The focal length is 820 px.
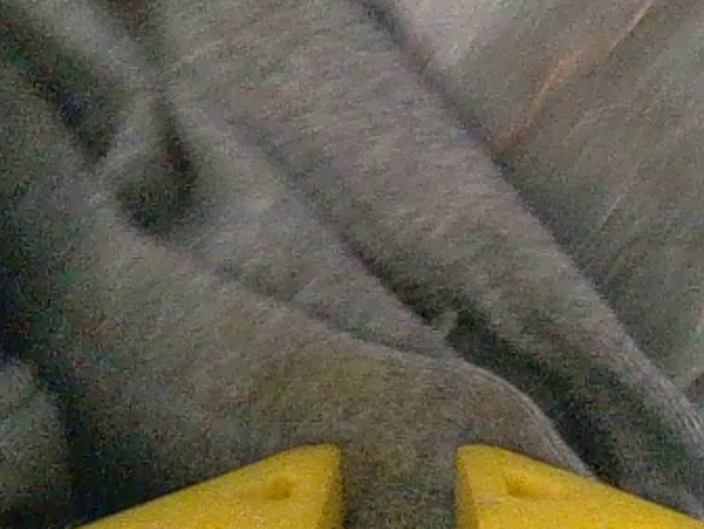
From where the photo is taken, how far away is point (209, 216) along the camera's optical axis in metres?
0.102

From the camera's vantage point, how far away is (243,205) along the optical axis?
0.330ft

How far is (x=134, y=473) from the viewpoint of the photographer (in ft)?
0.332

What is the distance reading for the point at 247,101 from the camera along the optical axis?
102mm

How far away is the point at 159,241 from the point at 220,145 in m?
0.014

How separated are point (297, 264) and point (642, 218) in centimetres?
4.3

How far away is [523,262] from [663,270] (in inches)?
0.80

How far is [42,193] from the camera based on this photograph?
10.6 centimetres

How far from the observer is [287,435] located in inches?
3.68

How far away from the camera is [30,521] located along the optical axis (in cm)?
9.5

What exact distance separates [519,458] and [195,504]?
3.3 centimetres

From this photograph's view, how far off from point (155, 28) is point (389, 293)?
45 millimetres

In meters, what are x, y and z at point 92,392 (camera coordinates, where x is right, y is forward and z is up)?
(-0.031, 0.103, -0.015)

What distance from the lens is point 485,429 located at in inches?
3.46

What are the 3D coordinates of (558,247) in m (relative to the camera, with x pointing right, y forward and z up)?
(0.025, 0.097, 0.002)

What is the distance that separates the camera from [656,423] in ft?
0.313

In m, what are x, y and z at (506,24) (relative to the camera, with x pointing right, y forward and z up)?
(0.018, 0.093, 0.028)

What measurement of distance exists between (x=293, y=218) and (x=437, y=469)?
0.033 metres
